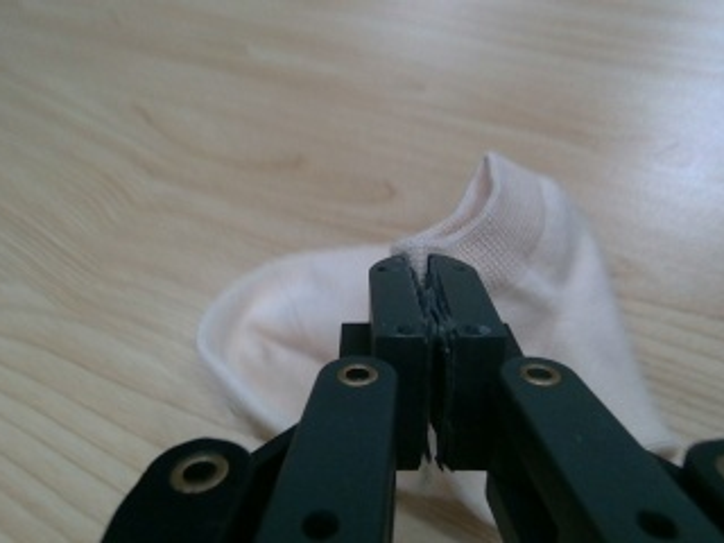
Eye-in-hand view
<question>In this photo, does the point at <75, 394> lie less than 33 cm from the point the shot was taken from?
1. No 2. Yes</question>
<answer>2</answer>
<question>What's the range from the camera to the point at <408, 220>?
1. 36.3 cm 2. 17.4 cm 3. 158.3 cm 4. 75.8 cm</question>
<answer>2</answer>
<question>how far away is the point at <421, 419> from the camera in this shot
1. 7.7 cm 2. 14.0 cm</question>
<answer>1</answer>
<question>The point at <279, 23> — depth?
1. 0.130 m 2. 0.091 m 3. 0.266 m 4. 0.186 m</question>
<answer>3</answer>
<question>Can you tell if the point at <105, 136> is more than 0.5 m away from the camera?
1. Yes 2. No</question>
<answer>2</answer>
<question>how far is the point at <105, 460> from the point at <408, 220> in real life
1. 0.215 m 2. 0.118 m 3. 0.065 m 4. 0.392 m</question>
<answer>2</answer>
